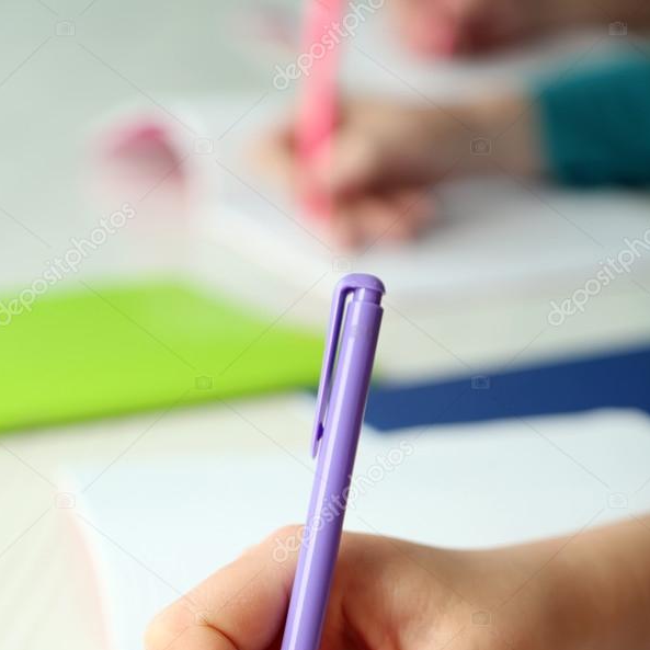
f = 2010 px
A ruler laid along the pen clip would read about four centimetres.
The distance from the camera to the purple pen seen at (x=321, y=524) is forty-five centimetres.
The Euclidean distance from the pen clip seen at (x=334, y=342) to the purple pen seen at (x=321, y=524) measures four centimetres.
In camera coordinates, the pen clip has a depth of forty-five centimetres.
